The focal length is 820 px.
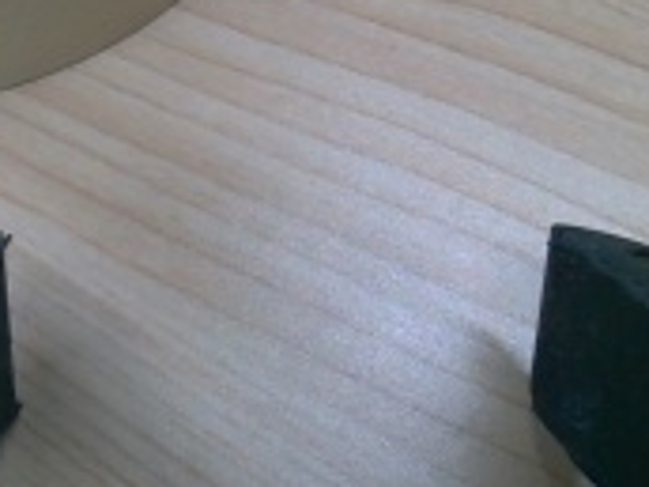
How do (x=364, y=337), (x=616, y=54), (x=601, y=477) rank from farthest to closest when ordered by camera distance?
(x=616, y=54)
(x=364, y=337)
(x=601, y=477)

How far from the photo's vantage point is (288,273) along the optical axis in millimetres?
113

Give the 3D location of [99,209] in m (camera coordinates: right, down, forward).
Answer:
(-0.032, -0.005, 0.114)

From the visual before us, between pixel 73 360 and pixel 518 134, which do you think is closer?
pixel 73 360

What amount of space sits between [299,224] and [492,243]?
0.027 meters

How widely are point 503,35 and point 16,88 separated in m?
0.079

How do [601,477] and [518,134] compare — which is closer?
[601,477]

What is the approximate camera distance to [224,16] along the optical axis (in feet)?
0.440

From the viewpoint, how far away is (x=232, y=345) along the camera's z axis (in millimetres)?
107

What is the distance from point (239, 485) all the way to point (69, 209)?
4.5cm

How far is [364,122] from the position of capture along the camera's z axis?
127 millimetres

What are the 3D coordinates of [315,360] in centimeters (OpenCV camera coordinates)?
(-0.2, 1.5, 10.7)

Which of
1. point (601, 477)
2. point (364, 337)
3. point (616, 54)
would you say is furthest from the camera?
point (616, 54)

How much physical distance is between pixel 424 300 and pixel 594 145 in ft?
0.126

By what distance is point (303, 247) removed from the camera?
0.115 m

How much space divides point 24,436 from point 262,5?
7.9 centimetres

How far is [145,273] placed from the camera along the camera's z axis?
0.362ft

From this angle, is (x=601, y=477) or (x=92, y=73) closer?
(x=601, y=477)

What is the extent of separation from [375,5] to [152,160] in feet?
0.157

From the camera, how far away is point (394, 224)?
0.390ft

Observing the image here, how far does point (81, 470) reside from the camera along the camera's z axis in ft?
0.317

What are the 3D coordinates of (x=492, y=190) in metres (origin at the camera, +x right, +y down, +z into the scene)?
(0.024, -0.008, 0.123)

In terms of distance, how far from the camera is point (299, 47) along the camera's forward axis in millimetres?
133
